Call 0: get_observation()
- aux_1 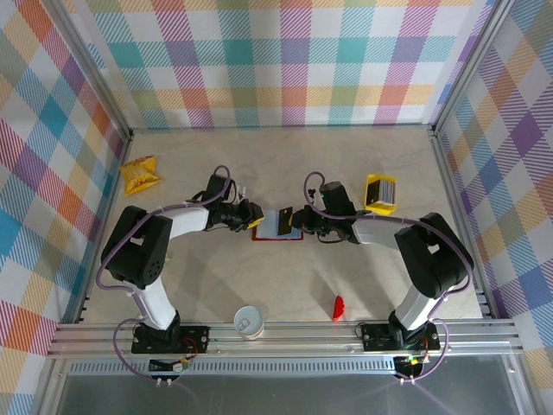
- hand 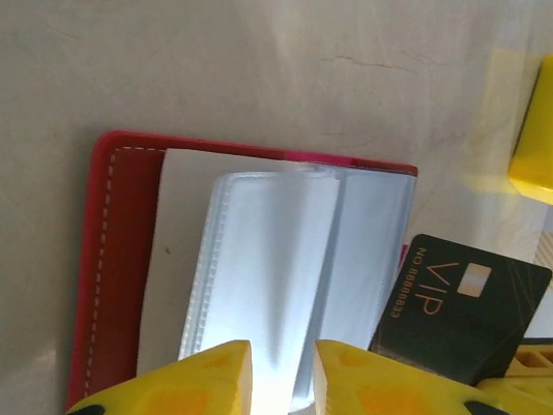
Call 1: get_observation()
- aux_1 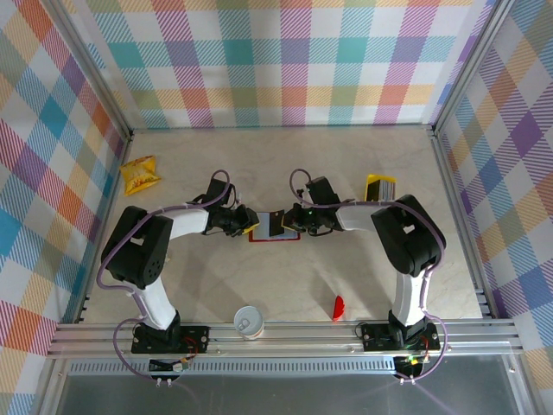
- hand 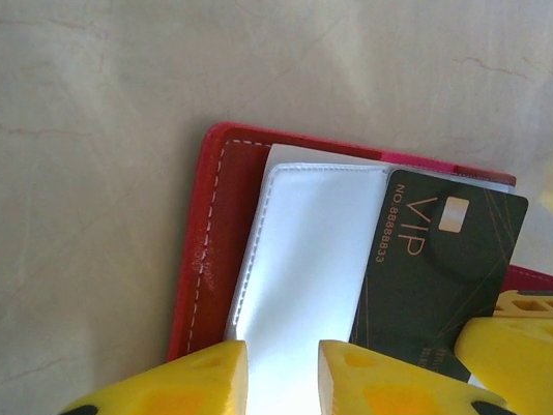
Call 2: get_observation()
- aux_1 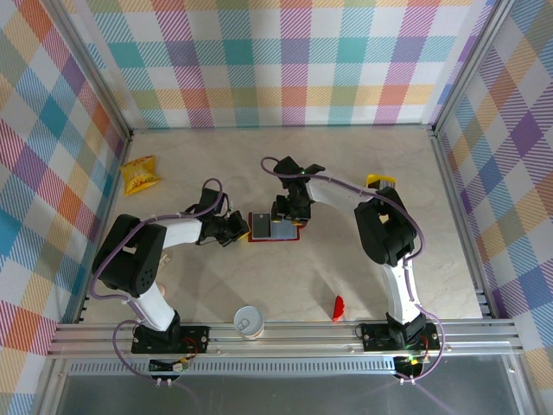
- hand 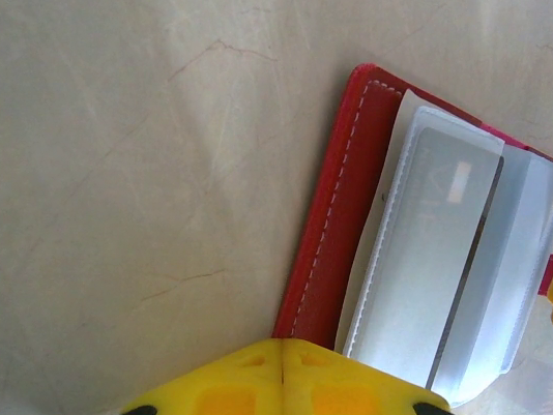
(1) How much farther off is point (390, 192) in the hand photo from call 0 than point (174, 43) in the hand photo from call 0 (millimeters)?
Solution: 78 millimetres
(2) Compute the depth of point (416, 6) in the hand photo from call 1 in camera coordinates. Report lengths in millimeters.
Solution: 111 millimetres
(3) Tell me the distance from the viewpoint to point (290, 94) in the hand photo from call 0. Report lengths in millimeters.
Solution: 128 millimetres
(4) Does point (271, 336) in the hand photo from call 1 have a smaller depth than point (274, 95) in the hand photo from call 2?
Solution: No
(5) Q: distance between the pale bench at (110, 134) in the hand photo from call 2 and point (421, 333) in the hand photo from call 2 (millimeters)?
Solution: 101 millimetres
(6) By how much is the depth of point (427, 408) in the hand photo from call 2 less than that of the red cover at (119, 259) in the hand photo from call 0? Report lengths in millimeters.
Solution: 30 millimetres
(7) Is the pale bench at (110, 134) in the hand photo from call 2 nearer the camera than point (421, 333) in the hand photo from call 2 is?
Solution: Yes
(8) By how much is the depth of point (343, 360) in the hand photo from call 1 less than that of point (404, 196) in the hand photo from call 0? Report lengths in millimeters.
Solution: 107 millimetres
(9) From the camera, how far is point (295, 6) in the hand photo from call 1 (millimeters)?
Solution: 85 millimetres
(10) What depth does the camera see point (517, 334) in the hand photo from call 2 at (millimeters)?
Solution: 178 millimetres
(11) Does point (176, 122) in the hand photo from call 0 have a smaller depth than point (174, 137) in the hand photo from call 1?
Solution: No
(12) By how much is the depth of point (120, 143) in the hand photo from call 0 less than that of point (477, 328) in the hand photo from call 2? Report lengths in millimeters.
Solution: 60 millimetres
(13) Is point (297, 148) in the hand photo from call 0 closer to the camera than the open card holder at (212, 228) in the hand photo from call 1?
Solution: No
